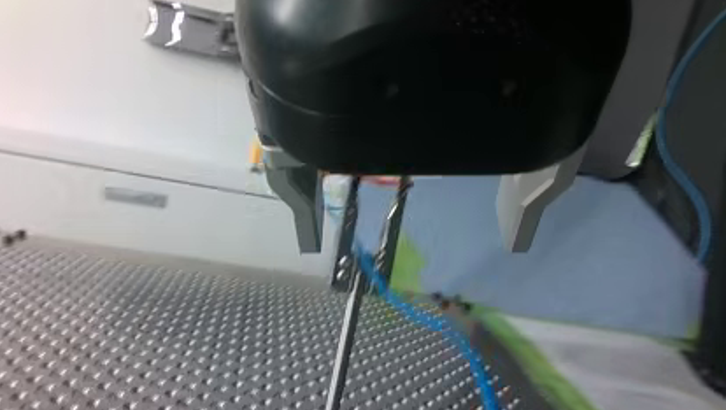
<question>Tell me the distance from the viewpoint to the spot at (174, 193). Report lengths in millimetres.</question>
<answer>1072 mm.</answer>
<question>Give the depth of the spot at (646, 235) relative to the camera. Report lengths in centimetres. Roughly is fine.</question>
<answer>104 cm.</answer>
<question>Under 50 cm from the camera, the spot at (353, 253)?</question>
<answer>Yes.</answer>
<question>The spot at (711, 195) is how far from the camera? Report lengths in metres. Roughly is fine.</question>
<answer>0.98 m.</answer>
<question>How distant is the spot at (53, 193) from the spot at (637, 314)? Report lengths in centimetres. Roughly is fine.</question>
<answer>108 cm.</answer>
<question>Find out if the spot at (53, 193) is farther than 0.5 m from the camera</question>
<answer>Yes.</answer>
